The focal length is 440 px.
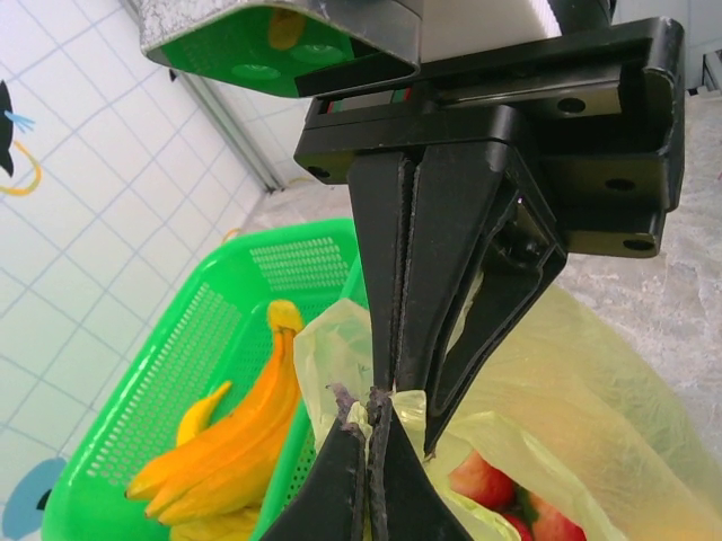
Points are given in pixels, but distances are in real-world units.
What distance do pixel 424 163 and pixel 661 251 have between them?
395mm

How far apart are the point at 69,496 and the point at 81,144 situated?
1.495 feet

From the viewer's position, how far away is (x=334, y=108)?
13.3cm

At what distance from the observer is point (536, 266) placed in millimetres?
134

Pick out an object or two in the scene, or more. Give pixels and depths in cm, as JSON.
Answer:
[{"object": "green basket", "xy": [170, 373], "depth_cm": 51.3}]

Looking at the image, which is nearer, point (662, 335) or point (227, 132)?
point (662, 335)

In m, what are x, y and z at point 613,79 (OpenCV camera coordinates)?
(0.053, -0.041, 0.092)

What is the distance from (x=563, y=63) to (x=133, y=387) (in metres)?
0.510

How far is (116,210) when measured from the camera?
64.9cm

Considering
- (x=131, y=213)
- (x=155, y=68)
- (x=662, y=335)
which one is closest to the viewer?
(x=662, y=335)

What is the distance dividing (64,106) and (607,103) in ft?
2.318

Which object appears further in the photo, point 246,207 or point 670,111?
point 246,207

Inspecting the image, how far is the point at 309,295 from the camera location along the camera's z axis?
0.582m

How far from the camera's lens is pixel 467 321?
137mm

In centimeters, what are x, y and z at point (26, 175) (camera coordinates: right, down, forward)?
(-42.2, -12.3, 55.3)

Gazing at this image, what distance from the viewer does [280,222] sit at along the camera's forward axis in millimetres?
766

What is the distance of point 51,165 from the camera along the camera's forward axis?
578 millimetres

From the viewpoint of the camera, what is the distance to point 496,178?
0.098 meters
